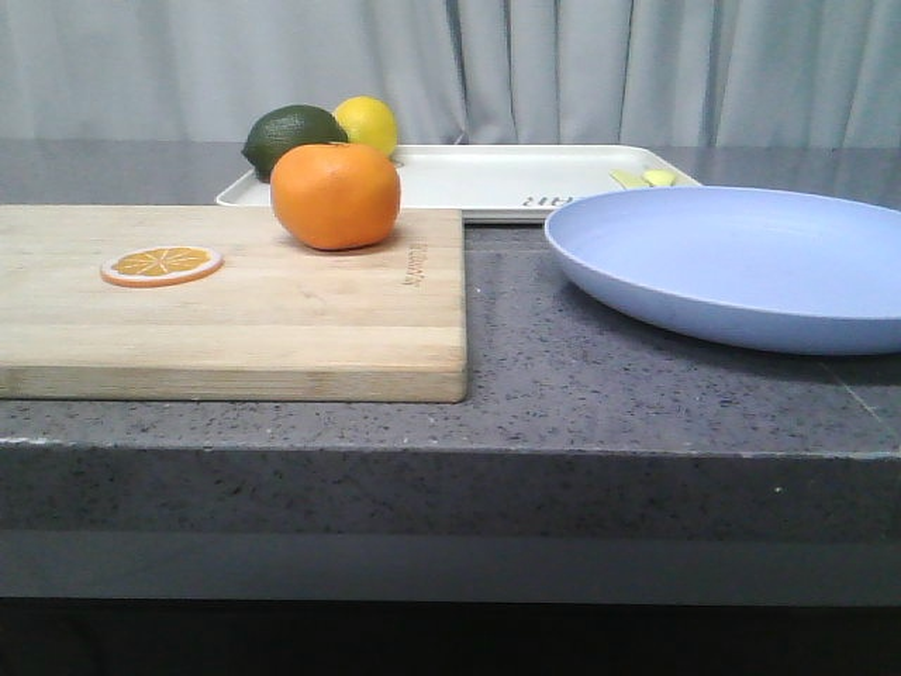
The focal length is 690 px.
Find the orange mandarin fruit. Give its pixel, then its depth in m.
(323, 195), 0.367 m
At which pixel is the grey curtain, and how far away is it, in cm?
(446, 72), 79.1 cm
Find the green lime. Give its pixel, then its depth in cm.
(280, 128), 58.9 cm
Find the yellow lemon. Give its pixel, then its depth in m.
(365, 120), 0.644 m
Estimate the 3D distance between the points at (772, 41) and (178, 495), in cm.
81.0
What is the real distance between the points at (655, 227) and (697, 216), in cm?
3.3
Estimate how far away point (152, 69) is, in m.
0.805
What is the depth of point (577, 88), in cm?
80.4
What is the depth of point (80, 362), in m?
0.267
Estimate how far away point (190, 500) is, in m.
0.255
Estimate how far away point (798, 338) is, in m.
0.278
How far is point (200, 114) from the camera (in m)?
0.844
